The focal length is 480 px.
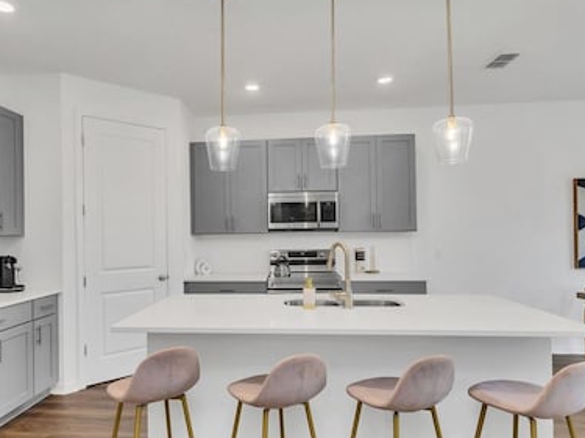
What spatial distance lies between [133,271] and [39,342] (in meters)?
1.01

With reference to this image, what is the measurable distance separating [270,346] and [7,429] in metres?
2.03

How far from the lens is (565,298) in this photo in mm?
5264

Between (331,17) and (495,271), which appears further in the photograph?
(495,271)

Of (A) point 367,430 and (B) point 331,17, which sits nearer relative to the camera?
(A) point 367,430

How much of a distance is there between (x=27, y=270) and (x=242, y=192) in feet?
7.24

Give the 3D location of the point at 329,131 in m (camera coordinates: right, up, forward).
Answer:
(0.19, 0.46, 2.63)

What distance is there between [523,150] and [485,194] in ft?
1.90

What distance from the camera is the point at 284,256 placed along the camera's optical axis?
204 inches

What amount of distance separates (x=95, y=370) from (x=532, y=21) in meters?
4.13

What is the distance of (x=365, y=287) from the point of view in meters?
4.61

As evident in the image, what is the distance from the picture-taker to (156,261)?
442 cm

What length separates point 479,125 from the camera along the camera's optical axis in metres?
5.36

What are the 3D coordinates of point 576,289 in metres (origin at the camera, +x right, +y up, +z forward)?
(2.90, -0.73, 5.27)

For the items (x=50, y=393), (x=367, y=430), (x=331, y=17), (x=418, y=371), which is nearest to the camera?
(x=418, y=371)

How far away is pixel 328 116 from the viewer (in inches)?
211

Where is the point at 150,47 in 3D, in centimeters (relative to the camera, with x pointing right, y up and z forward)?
(-103, 123, 343)

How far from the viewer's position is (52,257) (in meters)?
3.77

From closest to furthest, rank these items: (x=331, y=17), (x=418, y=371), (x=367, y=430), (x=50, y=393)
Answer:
(x=418, y=371)
(x=367, y=430)
(x=331, y=17)
(x=50, y=393)

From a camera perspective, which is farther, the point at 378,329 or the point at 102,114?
the point at 102,114

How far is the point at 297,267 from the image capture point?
5.15 meters

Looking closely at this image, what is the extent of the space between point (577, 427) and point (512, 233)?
7.90 ft

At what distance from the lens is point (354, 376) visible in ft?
8.03
